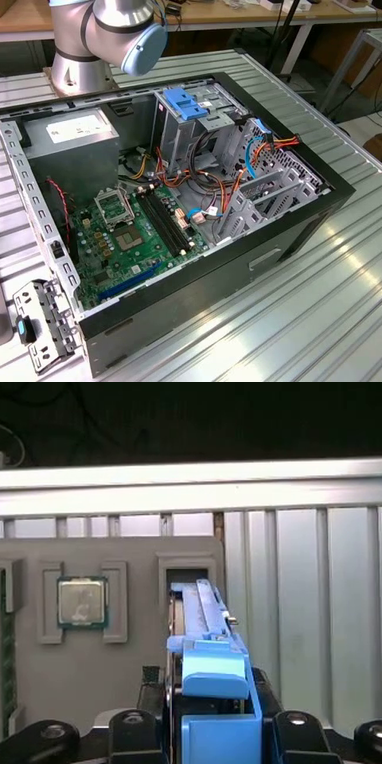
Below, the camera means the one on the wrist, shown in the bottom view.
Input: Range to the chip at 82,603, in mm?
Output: 331
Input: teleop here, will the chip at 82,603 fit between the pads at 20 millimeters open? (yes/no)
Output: no
